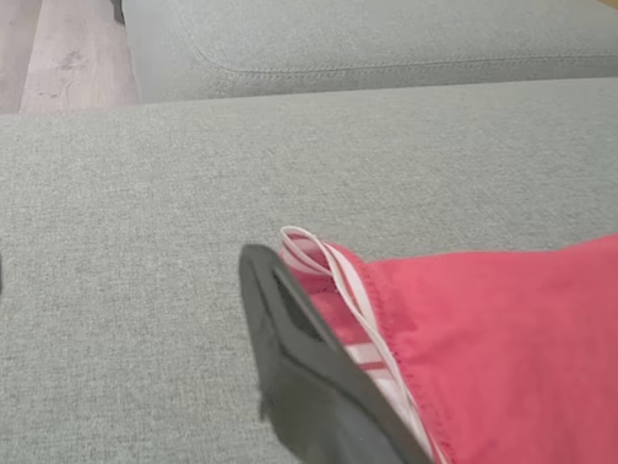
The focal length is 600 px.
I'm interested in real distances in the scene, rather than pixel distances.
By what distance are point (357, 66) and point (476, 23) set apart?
0.160 metres

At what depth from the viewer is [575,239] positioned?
0.329 meters

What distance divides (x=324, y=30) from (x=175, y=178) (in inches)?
15.58

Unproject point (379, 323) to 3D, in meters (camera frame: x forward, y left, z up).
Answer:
(0.226, -0.023, -0.032)

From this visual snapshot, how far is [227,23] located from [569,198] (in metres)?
0.462

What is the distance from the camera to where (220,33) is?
682 mm

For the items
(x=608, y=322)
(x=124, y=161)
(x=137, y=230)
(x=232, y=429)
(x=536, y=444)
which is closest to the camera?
(x=536, y=444)

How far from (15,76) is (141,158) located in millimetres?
1222

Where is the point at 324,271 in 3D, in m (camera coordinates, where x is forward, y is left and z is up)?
(0.251, -0.005, -0.016)

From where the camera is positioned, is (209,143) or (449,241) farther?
(209,143)

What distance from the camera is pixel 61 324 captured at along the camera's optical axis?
238 millimetres

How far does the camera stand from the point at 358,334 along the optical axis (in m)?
0.230

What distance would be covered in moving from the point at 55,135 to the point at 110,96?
99.2 centimetres

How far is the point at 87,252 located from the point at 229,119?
0.179 m

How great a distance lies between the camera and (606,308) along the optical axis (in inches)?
9.65

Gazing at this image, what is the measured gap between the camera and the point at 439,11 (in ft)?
2.402

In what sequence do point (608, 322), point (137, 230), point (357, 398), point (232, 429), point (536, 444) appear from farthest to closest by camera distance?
point (137, 230), point (608, 322), point (232, 429), point (536, 444), point (357, 398)

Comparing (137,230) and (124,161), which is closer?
(137,230)

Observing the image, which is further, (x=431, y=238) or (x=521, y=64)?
(x=521, y=64)

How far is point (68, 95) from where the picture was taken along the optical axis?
129.9 centimetres

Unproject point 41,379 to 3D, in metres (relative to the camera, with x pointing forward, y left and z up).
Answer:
(0.215, 0.101, -0.058)

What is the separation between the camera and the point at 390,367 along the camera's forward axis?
0.705 ft

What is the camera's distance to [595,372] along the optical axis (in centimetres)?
21.9
